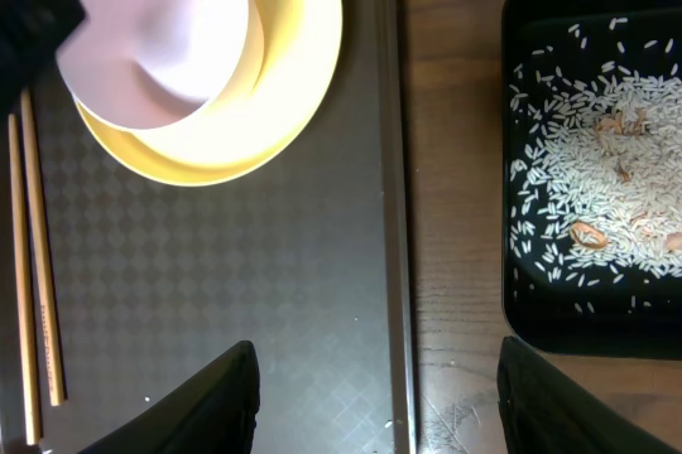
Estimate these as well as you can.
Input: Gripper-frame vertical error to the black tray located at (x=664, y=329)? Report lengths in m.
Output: down by 0.070
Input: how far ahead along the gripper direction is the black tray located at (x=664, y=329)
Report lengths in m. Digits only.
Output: 0.104
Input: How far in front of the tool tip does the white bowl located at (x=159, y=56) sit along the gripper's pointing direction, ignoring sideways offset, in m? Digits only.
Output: 0.216
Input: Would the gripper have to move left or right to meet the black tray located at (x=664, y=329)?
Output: right
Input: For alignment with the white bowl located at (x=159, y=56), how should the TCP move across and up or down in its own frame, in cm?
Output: left by 14.0, up by 6.1
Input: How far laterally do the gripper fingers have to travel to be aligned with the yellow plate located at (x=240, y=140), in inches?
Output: left by 3.3
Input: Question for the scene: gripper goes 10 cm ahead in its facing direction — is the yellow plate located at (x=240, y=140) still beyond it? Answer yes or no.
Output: Yes.
